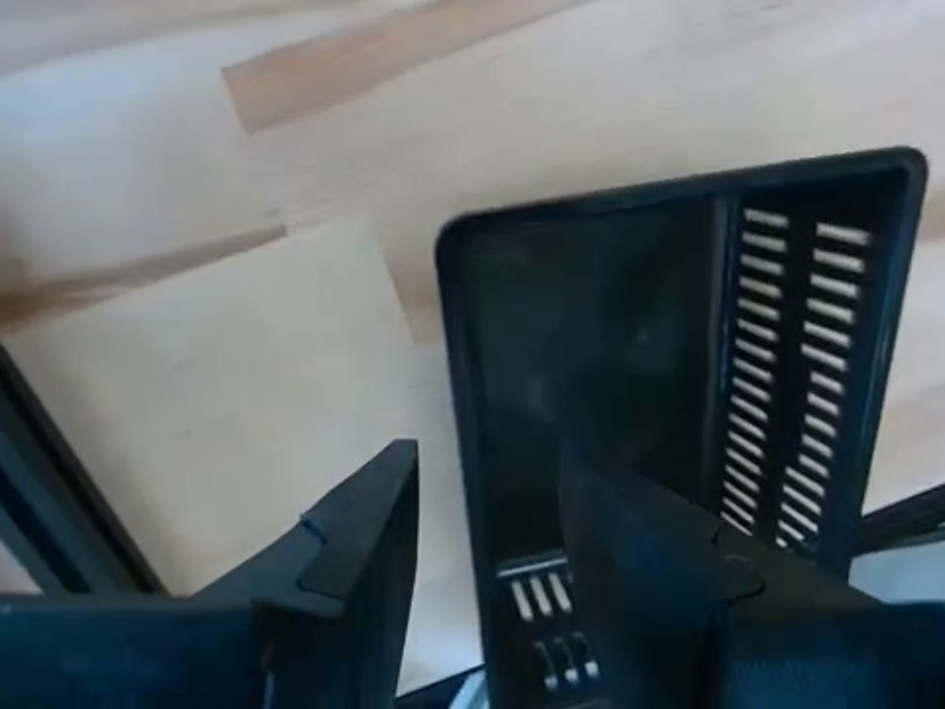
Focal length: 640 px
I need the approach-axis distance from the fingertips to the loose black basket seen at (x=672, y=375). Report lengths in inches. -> 4.1 inches
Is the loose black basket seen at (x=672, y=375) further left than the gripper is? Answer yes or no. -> no
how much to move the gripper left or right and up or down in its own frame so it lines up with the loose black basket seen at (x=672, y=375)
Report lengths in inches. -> right by 2.7 inches and down by 0.9 inches
